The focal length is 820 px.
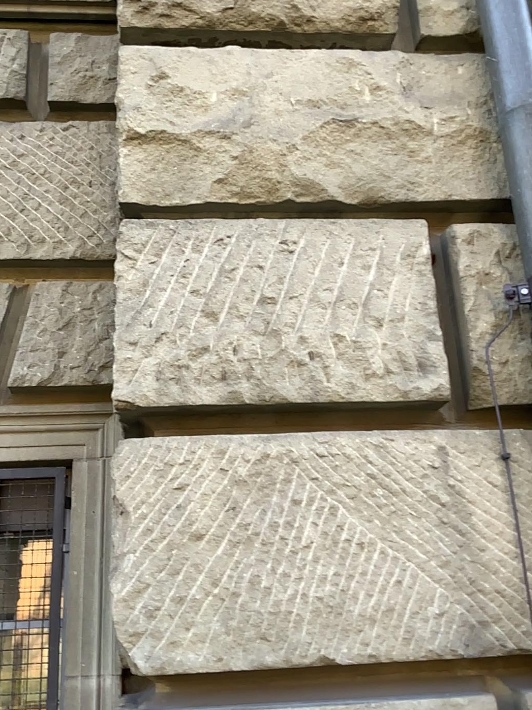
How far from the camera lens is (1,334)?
6.98 feet

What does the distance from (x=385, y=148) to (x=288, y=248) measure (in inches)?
15.4

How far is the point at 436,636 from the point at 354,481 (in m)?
0.33

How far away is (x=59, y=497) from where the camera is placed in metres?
2.16

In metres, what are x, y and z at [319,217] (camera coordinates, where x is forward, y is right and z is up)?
(1.91, 0.13, 0.32)

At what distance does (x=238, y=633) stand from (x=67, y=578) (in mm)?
631

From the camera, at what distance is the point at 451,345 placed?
1.86m

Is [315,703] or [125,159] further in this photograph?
[125,159]

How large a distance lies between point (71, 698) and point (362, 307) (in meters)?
1.14

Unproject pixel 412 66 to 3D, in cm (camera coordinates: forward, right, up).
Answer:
(210, 38, 75)

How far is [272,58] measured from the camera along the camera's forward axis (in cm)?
205

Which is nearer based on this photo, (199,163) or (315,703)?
(315,703)

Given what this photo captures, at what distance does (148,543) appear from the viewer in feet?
5.36

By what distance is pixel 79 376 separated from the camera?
214 cm

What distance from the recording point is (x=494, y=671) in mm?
1731

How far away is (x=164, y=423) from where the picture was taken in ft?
5.96

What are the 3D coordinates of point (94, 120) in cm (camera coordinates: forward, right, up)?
(236, -50, 69)

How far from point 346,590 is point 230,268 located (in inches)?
28.2

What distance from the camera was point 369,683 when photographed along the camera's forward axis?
1.70 m

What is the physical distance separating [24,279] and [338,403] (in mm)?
936
